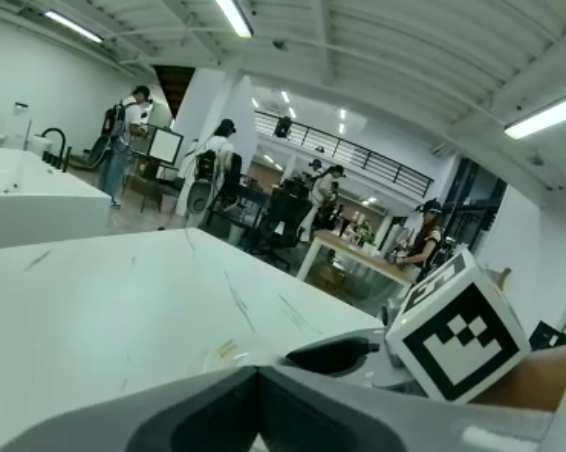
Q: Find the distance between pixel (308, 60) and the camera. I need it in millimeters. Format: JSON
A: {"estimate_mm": 2925}
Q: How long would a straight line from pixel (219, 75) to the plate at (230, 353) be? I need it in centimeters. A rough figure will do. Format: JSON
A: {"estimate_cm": 457}
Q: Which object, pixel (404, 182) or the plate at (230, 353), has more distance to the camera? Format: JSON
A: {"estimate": "pixel (404, 182)"}
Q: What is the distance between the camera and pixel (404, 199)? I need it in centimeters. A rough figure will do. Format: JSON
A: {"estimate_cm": 493}
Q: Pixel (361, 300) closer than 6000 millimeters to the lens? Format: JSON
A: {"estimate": true}
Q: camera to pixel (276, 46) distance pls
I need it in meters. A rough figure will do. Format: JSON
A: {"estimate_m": 2.29}
